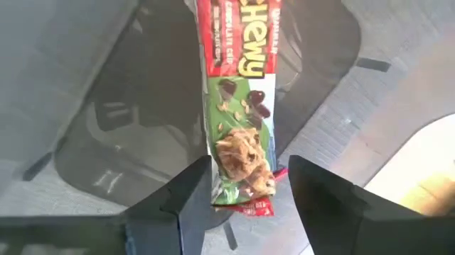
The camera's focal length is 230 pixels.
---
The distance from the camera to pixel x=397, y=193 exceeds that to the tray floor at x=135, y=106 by 0.086 meters.
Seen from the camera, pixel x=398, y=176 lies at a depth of 0.195 meters.
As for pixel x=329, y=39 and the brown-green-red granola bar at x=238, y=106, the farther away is pixel x=329, y=39.
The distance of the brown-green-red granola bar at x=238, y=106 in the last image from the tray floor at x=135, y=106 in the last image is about 0.059 meters.
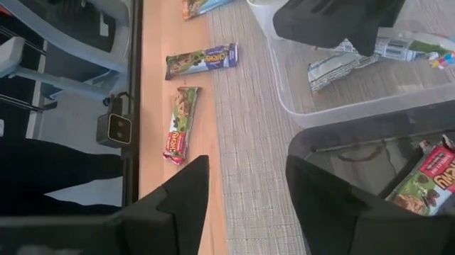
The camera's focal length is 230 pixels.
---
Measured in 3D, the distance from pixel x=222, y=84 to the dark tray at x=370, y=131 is 0.206 meters.
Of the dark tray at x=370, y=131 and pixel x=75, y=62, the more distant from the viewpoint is pixel x=75, y=62.
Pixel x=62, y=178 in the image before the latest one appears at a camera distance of 0.123 meters.
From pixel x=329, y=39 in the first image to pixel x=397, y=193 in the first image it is 0.164 meters.
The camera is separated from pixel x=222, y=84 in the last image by 0.350 meters.
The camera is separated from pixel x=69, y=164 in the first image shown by 0.122 meters.
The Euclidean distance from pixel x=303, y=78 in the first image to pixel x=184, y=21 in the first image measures 0.073 meters.
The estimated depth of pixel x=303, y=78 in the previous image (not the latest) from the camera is 0.135 meters.
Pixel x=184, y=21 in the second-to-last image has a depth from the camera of 0.107 meters.
